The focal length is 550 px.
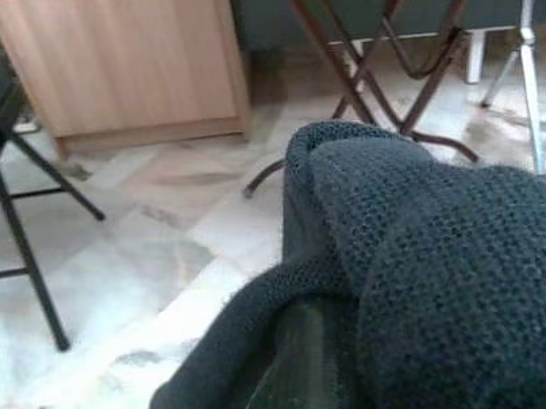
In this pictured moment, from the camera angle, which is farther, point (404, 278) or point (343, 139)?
point (343, 139)

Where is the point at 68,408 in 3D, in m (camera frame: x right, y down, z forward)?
(-0.376, 0.377, 1.042)

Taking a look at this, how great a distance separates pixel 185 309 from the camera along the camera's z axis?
1.198m

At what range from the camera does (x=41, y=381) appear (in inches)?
43.33

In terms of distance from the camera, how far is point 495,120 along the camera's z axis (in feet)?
5.378

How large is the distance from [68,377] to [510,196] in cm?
117.0

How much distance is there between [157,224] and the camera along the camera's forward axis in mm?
1451

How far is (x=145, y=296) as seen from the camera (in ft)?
4.103

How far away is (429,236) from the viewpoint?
6.0 centimetres

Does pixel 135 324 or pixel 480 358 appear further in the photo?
pixel 135 324

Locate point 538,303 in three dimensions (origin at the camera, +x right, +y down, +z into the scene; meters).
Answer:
(0.027, 0.010, 0.053)

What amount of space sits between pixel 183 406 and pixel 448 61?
87.4 cm

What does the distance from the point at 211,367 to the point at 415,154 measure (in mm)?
51

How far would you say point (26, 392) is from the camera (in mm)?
1085

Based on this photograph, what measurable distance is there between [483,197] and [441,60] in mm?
887

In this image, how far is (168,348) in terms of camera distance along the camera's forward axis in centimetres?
111.9

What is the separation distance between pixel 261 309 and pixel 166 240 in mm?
1336

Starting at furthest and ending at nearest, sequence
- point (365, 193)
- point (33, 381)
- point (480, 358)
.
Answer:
1. point (33, 381)
2. point (365, 193)
3. point (480, 358)

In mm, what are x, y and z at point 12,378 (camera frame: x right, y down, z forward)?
(-504, 341, 1117)

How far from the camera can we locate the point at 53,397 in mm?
1067

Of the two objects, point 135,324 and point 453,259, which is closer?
point 453,259

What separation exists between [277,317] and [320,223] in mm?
16

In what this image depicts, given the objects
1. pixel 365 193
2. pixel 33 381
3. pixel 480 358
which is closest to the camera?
pixel 480 358
